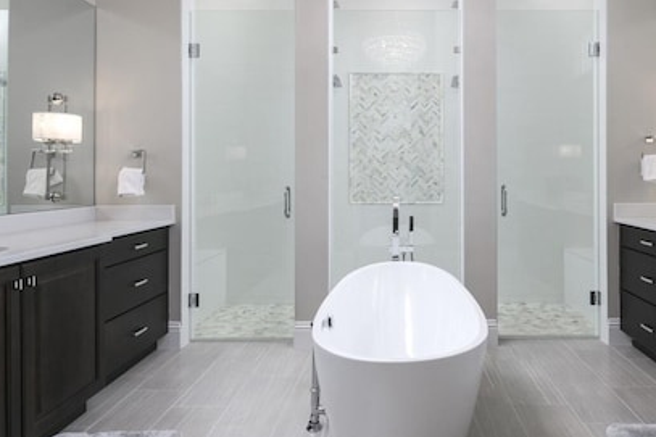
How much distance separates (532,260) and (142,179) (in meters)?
2.80

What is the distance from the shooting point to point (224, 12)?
11.6 feet

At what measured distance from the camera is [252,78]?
3593 millimetres

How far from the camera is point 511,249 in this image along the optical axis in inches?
138

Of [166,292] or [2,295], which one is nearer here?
[2,295]

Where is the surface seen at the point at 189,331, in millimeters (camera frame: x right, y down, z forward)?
(-932, 766, 3690)

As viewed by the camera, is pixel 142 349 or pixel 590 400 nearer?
pixel 590 400

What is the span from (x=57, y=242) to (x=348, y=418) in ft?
5.35

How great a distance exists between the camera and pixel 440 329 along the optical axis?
100 inches

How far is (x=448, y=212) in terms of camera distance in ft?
11.3

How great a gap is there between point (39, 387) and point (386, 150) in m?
2.30

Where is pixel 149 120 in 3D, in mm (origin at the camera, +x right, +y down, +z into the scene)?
(-1196, -684, 3525)

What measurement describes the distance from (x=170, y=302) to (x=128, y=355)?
528mm

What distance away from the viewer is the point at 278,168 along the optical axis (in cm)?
360

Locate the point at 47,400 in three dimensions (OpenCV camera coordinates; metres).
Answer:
(-1.17, 0.76, 2.38)

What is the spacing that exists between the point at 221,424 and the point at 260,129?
195 centimetres

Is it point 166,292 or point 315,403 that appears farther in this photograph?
point 166,292

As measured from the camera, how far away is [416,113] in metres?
3.42

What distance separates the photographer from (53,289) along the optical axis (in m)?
2.40

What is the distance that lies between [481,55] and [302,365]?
7.63 feet

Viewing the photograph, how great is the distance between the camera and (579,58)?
329 centimetres
